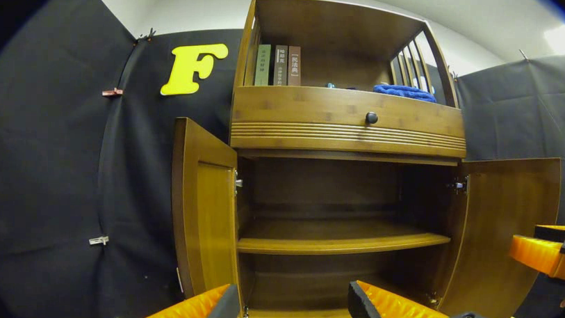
<question>what is distance of the surface at (290, 57) to the camera
[millimetres]</question>
<answer>705 mm</answer>
<question>In this picture, how far from the camera is the surface at (174, 152) (millimetres)?</question>
<answer>162 mm</answer>
<question>Please tell me the depth of the surface at (445, 168) as seen from the camera. [millimetres]</question>
<answer>500 mm</answer>
<question>From the camera's point of view, is the surface at (249, 138) more than 920 mm away? (Y/N)</question>
<answer>N</answer>
